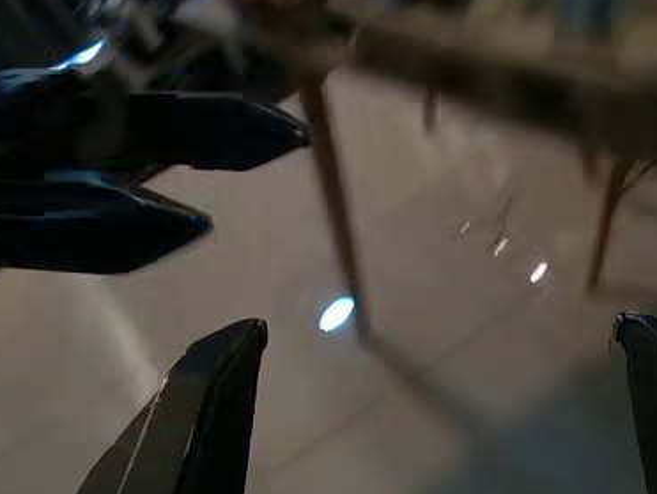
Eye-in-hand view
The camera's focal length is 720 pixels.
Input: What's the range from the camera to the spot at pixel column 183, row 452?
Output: 7.6 centimeters
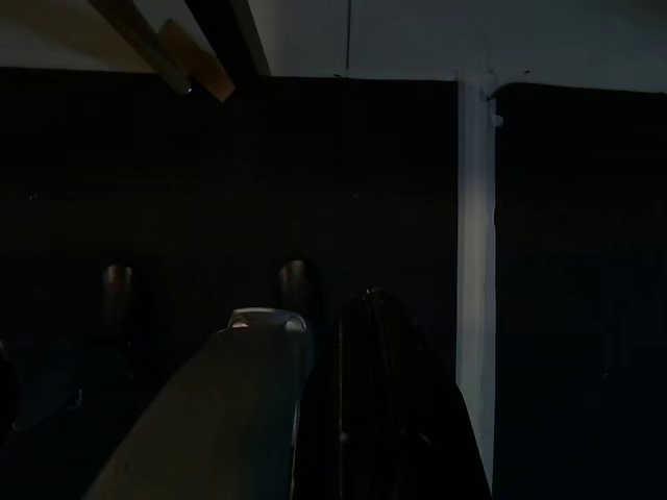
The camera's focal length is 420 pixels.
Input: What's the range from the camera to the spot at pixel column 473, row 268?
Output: 61.7 centimeters
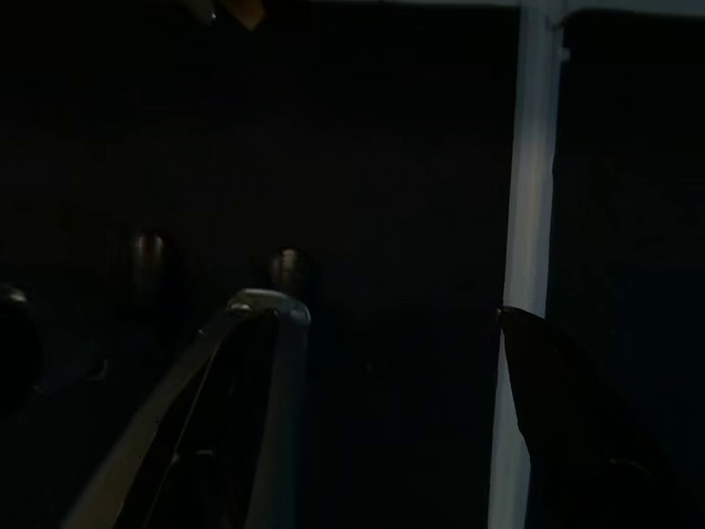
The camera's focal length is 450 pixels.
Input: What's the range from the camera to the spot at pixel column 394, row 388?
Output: 62.9 centimeters
